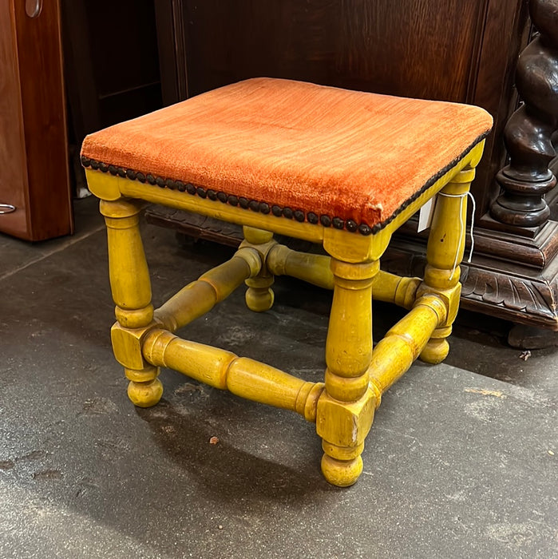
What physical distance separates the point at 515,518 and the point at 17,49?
3.62 ft

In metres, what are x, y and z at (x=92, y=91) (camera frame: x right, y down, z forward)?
(-0.44, -0.44, 1.58)

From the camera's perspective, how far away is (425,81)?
99 cm

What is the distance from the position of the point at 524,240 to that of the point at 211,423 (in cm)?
54

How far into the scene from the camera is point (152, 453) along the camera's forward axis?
85 centimetres

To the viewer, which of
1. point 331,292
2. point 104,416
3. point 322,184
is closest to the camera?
point 322,184

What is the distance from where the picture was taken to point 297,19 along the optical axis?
3.46 feet

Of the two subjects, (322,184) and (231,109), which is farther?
(231,109)

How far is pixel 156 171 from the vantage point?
2.35 ft

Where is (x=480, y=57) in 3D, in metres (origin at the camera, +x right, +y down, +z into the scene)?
(0.28, -0.31, 0.93)

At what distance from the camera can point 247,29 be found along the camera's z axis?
111 cm

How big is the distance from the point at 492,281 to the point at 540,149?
21 centimetres

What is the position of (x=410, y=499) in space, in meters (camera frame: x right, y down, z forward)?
(0.15, 0.26, 0.78)

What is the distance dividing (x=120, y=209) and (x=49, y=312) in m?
0.43

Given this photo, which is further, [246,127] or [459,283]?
[459,283]

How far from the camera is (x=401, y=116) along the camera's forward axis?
799mm

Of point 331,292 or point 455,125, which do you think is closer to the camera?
point 455,125

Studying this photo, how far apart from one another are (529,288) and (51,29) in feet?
3.13

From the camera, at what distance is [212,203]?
0.70 m

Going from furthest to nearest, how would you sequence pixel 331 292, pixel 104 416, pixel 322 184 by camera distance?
1. pixel 331 292
2. pixel 104 416
3. pixel 322 184

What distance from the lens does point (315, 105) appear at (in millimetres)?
859

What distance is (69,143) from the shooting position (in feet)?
5.26
